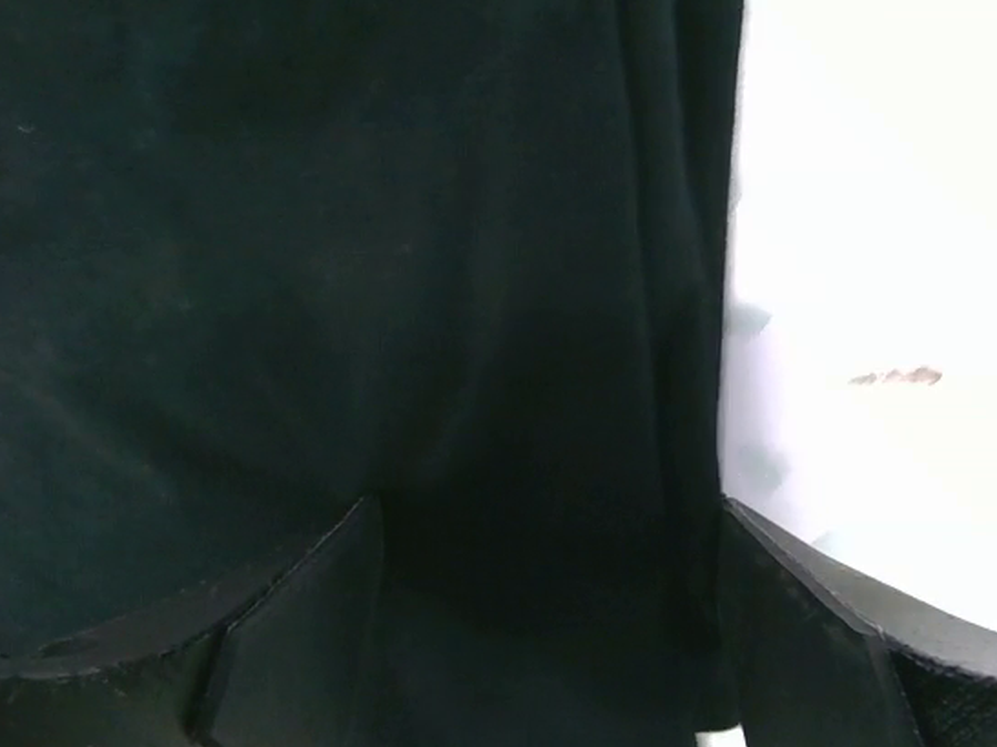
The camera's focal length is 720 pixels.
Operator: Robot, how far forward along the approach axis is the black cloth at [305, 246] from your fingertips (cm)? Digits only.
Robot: 3.2
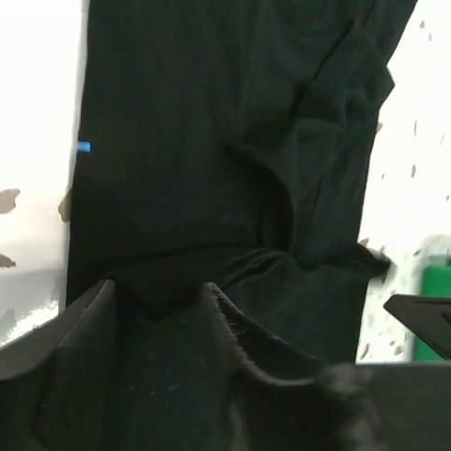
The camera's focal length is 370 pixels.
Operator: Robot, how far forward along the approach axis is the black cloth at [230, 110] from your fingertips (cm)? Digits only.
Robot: 10.9
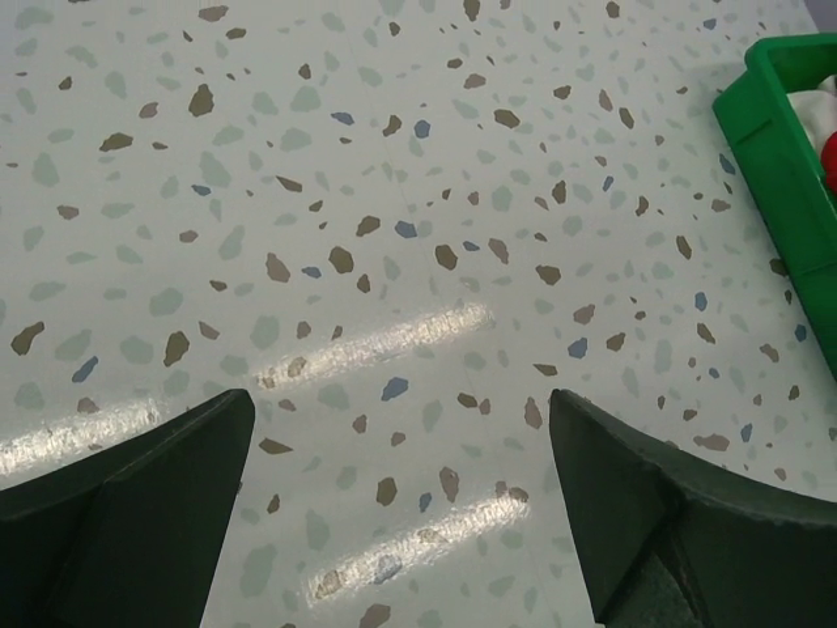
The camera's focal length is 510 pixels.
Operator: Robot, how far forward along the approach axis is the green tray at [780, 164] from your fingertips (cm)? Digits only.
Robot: 28.0
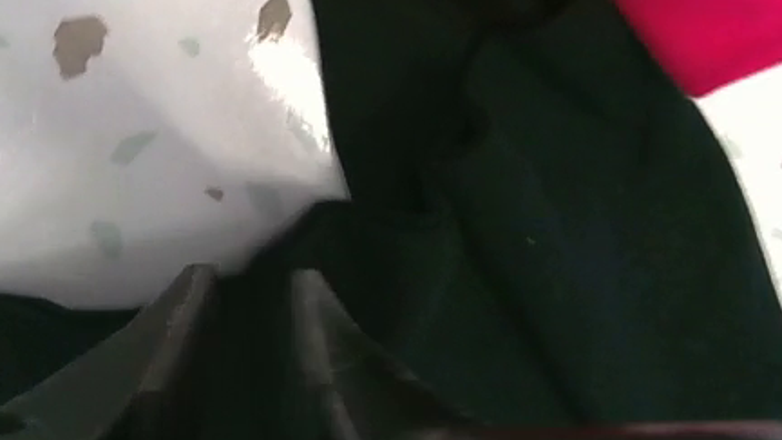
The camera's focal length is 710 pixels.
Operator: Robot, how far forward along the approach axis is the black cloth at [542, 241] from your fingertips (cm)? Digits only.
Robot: 3.1
